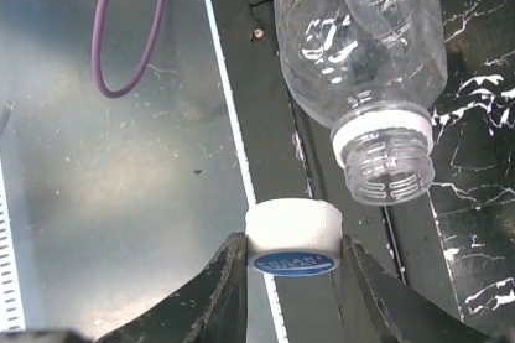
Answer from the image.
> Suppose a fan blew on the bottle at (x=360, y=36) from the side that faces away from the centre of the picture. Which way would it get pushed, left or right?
Left.
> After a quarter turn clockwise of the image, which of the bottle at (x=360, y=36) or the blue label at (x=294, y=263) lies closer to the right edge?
The bottle.
